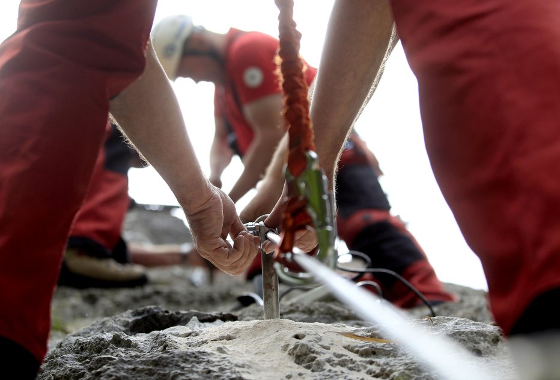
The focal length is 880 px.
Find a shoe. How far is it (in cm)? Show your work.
Pixel: (98, 272)
Edges: (60, 268), (147, 277)
Apparent size = sqrt((147 - 60)^2 + (277 - 268)^2) = 87 px
True size ≈ 23.9 cm
Depth = focal length * true size / apparent size = 880 * 23.9 / 87 = 241.7 cm
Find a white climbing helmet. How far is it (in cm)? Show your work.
Pixel: (171, 41)
Edges: (167, 75), (176, 15)
Apparent size = sqrt((176 - 167)^2 + (75 - 15)^2) = 61 px
True size ≈ 16.8 cm
Depth = focal length * true size / apparent size = 880 * 16.8 / 61 = 242.4 cm
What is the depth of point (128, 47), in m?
1.172
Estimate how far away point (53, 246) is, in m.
1.140
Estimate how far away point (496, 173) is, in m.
1.055
